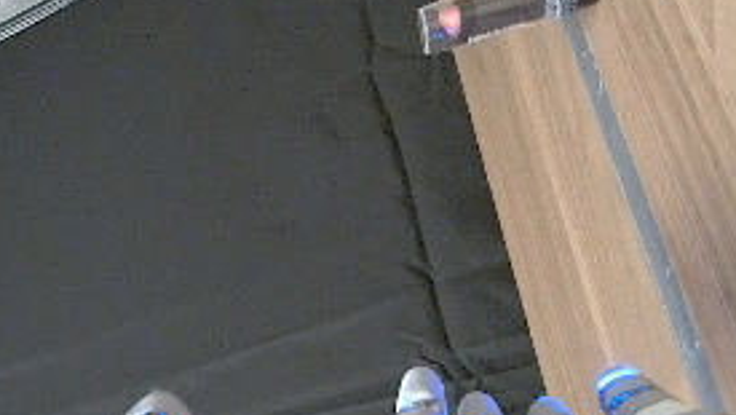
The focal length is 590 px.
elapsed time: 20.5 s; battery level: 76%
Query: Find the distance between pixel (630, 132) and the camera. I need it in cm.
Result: I'd estimate 27.2 cm.
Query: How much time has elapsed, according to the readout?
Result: The elapsed time is 20.5 s.
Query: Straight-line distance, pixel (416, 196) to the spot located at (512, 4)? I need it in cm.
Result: They're about 42.8 cm apart.
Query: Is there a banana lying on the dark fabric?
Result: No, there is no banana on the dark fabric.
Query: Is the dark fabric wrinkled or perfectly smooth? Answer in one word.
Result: Wrinkled
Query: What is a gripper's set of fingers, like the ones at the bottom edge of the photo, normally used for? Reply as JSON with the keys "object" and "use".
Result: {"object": "gripper fingers", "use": "grasping and holding objects"}
